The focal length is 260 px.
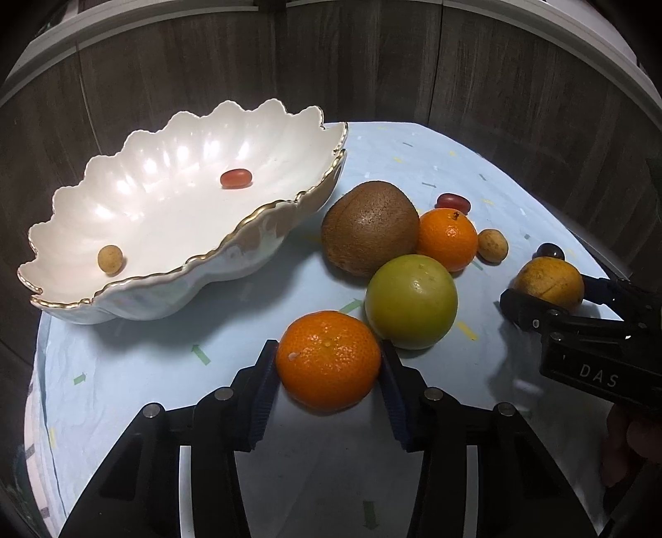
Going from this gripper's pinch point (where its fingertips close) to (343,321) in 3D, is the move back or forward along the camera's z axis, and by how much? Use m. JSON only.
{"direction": "back", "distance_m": 0.024}

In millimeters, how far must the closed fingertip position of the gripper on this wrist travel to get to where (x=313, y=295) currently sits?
36

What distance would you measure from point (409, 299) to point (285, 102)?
25.20 inches

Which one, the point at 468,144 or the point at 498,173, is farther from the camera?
the point at 468,144

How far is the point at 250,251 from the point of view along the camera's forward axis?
105mm

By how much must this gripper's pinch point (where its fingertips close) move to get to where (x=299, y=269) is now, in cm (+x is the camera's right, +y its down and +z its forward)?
(-1.9, -4.3, 3.5)

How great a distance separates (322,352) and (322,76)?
0.58 metres

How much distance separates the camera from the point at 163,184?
0.23 meters

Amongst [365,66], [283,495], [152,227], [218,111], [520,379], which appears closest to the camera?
[283,495]

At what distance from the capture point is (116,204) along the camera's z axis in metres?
0.19

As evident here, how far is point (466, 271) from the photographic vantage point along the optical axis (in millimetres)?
165

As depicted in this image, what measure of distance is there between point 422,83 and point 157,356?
1.767 feet

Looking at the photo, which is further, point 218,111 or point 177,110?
point 177,110

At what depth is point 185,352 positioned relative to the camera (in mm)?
125

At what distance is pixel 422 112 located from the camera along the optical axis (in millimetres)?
383

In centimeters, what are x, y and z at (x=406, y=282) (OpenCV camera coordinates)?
(3.4, 0.0, 10.8)

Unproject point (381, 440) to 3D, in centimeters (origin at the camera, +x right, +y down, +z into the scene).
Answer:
(2.5, 7.4, 10.0)

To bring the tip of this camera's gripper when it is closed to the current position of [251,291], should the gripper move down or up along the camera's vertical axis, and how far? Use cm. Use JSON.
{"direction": "up", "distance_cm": 2.9}

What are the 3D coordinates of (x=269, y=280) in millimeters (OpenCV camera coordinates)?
(-37, -1, 159)

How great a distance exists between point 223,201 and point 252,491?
21.5cm

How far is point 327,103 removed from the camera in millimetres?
476

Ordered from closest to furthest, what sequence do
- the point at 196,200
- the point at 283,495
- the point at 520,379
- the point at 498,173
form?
the point at 283,495 → the point at 520,379 → the point at 196,200 → the point at 498,173

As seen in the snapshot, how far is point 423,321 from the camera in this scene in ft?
0.34

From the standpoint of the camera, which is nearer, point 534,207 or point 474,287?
point 474,287

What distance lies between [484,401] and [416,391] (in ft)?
0.22

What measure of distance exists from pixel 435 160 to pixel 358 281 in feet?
0.76

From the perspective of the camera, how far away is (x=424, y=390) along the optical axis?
0.253 ft
